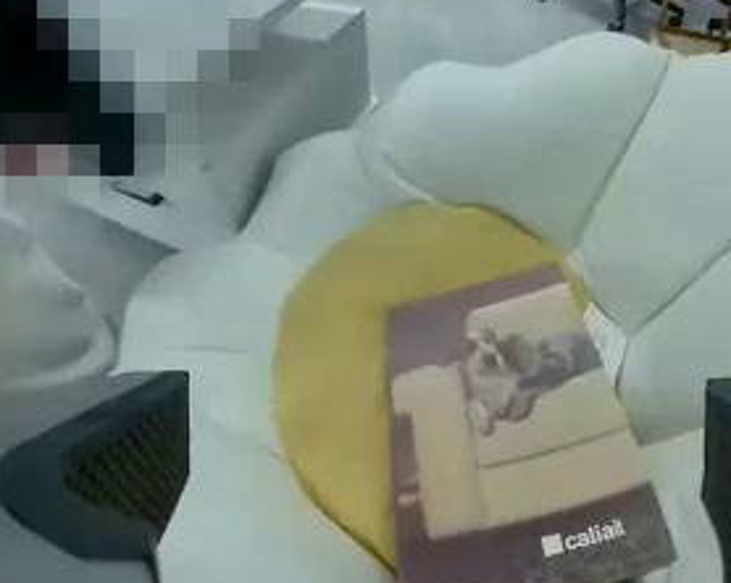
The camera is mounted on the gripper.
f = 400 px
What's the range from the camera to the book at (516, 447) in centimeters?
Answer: 25.5 cm
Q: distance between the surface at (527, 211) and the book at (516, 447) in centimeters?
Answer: 28.3 cm
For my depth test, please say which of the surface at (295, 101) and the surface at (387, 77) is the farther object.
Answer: the surface at (387, 77)
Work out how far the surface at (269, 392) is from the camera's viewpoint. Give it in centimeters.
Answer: 37.7 cm
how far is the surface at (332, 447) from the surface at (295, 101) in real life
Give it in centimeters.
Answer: 46.2 cm
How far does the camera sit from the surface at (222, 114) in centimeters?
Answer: 48.3 cm
